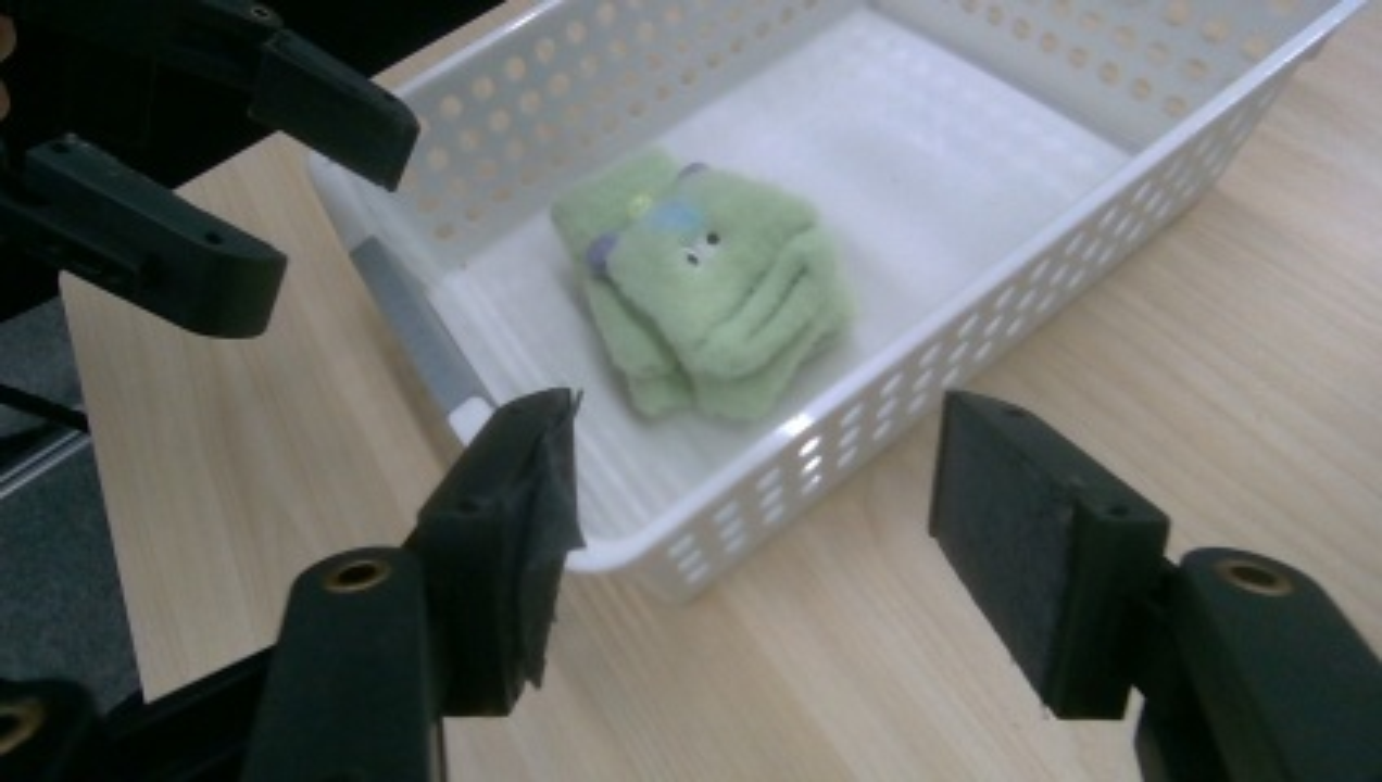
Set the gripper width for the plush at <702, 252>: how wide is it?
I'd say 8.6 cm.
